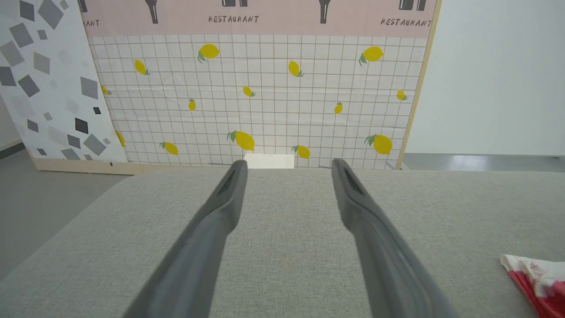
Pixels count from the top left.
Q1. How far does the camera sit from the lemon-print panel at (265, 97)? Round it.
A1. 84cm.

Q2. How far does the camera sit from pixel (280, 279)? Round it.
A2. 22cm.

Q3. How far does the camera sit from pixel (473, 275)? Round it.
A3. 21cm.

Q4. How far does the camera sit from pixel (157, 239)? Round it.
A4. 27cm.

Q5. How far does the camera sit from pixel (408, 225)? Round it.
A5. 28cm.

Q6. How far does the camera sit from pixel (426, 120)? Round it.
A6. 102cm.

